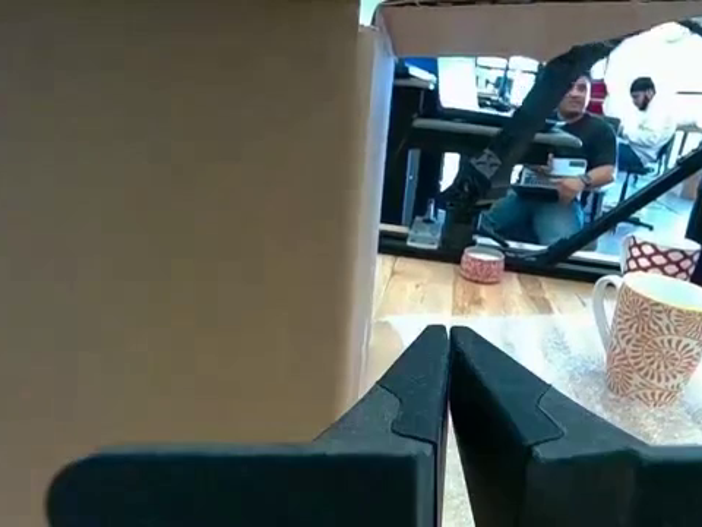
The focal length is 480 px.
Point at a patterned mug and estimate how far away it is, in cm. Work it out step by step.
Position in the image: (657, 335)
Edge pixels: (627, 396), (665, 277)
Apparent span = √((665 - 627)² + (396 - 277)²) = 125 px
True span ≈ 11.4 cm
Distance = focal length · true span / apparent span = 480 · 11.4 / 125 = 43.8 cm
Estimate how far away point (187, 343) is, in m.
0.173
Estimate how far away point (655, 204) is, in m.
0.690
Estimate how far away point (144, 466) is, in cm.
3.4
